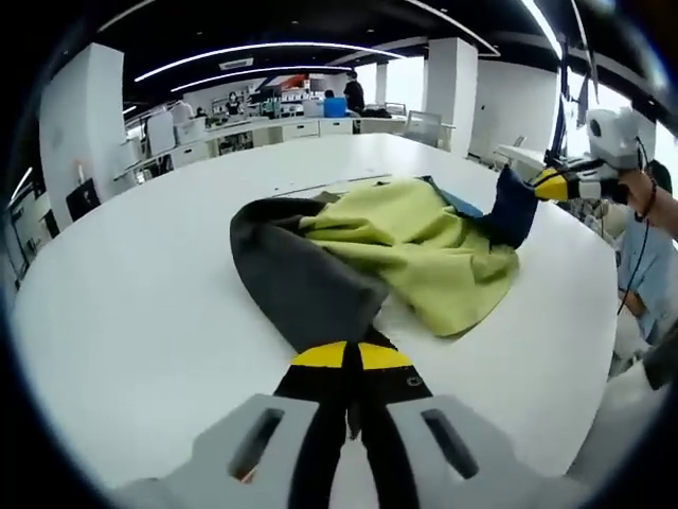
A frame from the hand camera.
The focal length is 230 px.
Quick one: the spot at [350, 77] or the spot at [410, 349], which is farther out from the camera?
the spot at [350, 77]

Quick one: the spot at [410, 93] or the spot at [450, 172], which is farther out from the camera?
the spot at [410, 93]

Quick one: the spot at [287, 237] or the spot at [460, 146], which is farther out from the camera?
the spot at [460, 146]

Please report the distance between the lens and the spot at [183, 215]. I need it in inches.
14in

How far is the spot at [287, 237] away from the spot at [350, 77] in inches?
208in

